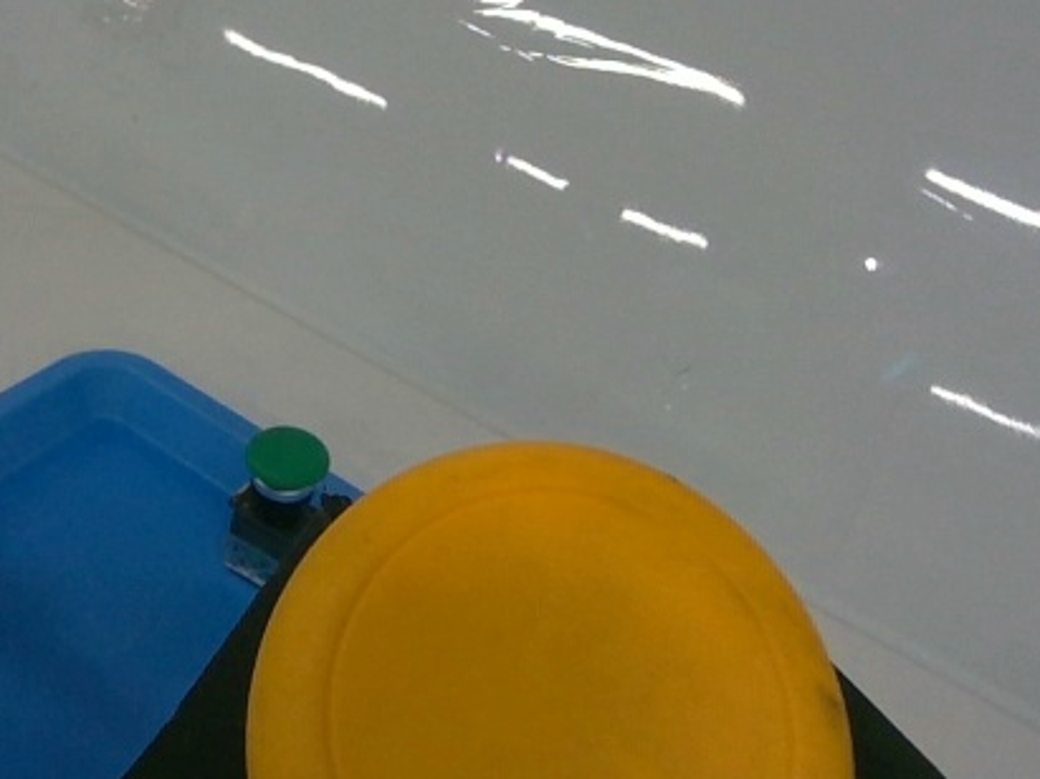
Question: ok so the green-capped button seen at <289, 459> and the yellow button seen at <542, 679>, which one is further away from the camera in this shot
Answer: green-capped button

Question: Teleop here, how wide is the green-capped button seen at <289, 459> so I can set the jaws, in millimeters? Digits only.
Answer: 35

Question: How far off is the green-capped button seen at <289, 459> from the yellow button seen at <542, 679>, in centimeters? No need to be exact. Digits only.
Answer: 39

